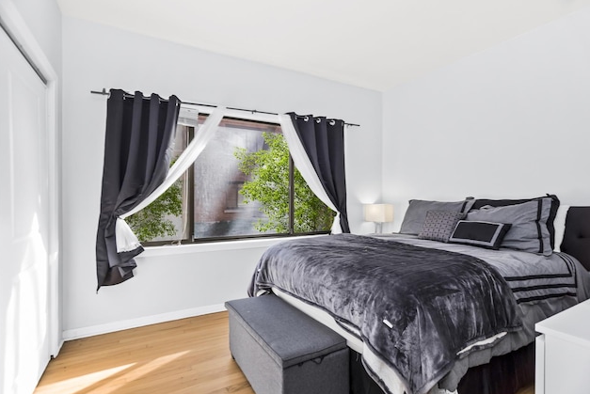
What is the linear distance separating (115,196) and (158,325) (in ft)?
4.07

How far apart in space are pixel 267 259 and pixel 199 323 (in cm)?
102

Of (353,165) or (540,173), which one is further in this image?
(353,165)

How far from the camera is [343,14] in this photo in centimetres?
271

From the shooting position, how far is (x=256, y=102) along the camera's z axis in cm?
362

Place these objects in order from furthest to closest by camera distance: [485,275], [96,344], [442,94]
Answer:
[442,94]
[96,344]
[485,275]

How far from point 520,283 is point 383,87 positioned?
323 centimetres

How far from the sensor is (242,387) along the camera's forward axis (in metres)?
2.01

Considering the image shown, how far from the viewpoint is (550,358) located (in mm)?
1563

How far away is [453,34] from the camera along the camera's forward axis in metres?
3.02

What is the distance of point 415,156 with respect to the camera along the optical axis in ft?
13.5

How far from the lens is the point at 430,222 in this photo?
306cm

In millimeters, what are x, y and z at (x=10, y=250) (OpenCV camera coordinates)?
(-1422, 268, 1645)

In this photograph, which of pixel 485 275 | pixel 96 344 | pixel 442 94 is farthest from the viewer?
pixel 442 94

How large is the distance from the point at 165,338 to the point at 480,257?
250cm

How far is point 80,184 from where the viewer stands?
2799 mm

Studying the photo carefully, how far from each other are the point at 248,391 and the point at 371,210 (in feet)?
9.13

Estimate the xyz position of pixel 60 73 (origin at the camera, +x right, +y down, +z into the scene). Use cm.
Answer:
(-190, -100, 267)

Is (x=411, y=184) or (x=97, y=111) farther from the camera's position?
(x=411, y=184)

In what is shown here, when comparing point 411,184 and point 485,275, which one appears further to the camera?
point 411,184

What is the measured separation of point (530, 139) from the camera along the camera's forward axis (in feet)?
9.77

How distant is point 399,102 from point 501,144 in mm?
1506

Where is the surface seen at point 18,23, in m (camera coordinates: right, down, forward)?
(-1.37, -0.86, 1.63)
